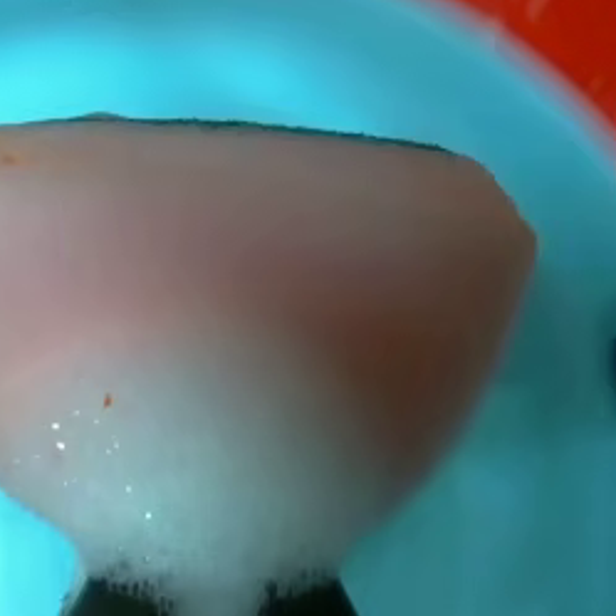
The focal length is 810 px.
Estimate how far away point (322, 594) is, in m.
0.07
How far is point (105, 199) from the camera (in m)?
0.08
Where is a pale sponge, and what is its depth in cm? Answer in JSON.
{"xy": [213, 295], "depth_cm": 7.6}
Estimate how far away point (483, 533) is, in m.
0.15
